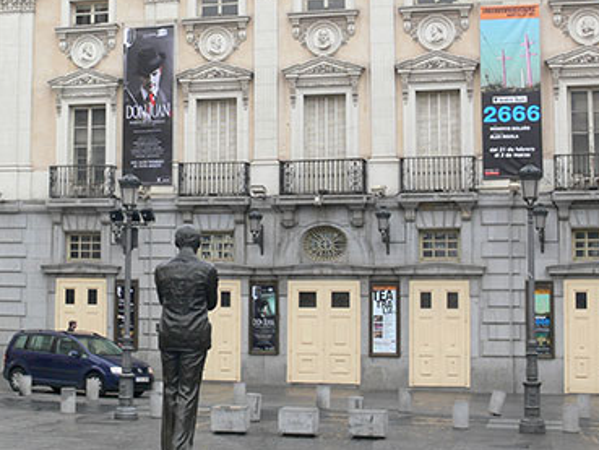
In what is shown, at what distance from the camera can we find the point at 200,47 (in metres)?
33.2

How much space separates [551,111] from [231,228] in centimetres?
929

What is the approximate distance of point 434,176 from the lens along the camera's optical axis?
104 ft

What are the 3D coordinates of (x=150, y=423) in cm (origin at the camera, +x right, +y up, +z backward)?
(-304, -402, -2345)

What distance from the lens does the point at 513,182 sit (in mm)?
31087

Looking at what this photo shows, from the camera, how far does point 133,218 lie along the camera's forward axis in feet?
83.2

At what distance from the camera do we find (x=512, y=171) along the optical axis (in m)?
31.1

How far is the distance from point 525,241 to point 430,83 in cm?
498

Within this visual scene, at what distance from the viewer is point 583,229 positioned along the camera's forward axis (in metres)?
31.1

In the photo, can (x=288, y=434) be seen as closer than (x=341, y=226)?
Yes

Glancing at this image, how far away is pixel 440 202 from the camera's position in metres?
31.2

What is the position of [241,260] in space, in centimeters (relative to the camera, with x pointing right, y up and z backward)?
(-165, -100, -3247)

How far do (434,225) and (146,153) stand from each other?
8.46m

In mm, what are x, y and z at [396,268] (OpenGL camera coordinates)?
(2607, -1166, -31476)

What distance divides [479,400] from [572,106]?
8.33 m

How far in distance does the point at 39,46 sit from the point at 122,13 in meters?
2.83

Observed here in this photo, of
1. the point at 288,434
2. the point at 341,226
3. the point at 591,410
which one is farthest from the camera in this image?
the point at 341,226

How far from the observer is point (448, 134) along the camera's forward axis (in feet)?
105

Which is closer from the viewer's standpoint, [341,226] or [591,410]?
[591,410]

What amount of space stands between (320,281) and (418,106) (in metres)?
5.58

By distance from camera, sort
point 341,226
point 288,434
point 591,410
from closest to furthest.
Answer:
point 288,434 → point 591,410 → point 341,226

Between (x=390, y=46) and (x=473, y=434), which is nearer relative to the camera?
(x=473, y=434)

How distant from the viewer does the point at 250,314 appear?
32374mm
